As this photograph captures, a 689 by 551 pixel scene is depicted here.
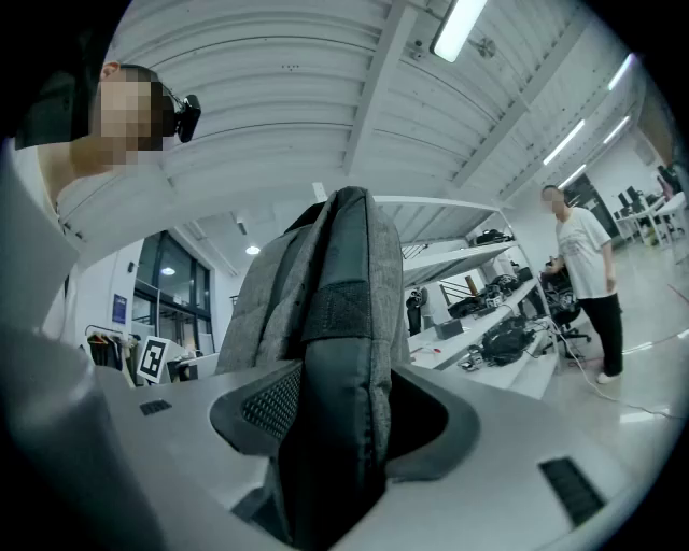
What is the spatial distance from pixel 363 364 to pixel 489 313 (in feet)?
4.036

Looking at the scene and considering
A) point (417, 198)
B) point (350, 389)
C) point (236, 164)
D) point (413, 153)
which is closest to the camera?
point (350, 389)

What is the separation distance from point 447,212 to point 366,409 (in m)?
1.475

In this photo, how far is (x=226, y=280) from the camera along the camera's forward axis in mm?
4332

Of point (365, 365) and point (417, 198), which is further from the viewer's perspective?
point (417, 198)

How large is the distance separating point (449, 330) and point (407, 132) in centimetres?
187.6

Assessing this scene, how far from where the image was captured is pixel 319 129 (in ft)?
3.742

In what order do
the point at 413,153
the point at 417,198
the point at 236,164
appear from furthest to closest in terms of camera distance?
the point at 413,153 → the point at 236,164 → the point at 417,198

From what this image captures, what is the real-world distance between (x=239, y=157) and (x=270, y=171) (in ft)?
1.047

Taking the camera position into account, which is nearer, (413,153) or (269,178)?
(269,178)

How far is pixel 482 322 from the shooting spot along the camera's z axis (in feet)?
2.454

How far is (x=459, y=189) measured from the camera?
2152 mm

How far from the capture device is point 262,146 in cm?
111.1

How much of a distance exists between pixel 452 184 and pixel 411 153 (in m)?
1.087

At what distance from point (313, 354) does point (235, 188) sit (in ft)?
5.627

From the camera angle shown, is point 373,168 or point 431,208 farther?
point 373,168

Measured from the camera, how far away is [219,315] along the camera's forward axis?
4022 millimetres

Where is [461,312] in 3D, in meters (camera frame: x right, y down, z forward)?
(0.930, 0.292, 1.132)

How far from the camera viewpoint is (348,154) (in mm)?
1407

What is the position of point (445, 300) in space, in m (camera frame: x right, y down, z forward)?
(2.399, 0.590, 3.545)

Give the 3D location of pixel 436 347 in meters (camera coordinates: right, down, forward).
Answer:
(0.441, 0.344, 0.694)

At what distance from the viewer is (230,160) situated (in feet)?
3.590

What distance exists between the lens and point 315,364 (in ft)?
0.304
